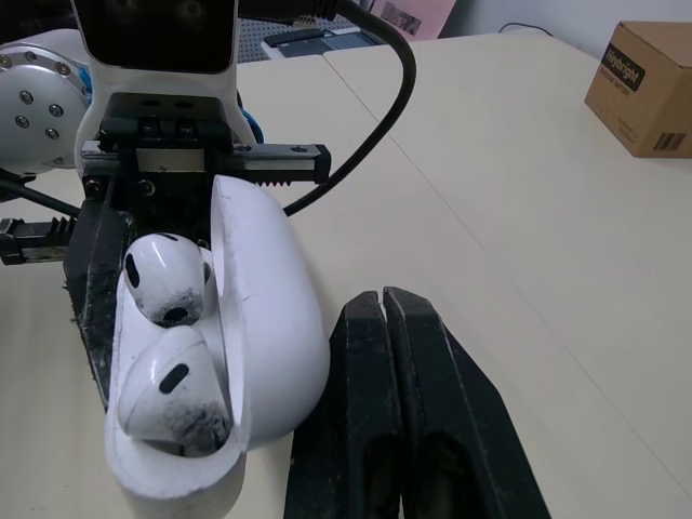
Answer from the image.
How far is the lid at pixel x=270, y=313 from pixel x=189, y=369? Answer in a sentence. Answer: I'd say 16 mm.
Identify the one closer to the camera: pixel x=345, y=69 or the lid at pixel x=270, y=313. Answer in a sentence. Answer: Pretty sure it's the lid at pixel x=270, y=313.
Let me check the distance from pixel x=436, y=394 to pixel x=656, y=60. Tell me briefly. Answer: Close to 538 mm.
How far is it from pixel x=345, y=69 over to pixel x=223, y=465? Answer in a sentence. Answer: My estimate is 619 mm.
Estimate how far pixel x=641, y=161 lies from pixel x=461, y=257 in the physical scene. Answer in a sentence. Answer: It's about 279 mm.
